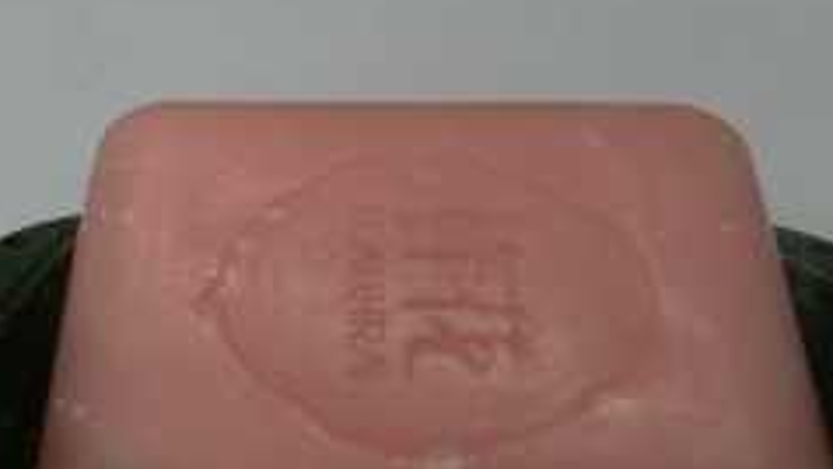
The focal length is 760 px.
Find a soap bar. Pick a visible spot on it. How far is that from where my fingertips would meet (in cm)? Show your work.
Where the fingertips would meet: at (402, 275), depth ≈ 11.2 cm
Soap bar: at (435, 337), depth ≈ 7.3 cm
Forward = object depth − fingertip depth = 7.3 − 11.2 = -3.9 cm
Right of the fingertips ≈ 0.0 cm
Down from the fingertips ≈ 0.4 cm
Total distance = √(forward² + right² + down²) = √((-3.9)² + 0.0² + 0.4²) = 3.9 cm
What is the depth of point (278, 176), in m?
0.082
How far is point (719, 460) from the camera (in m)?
0.068
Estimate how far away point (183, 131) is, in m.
0.086
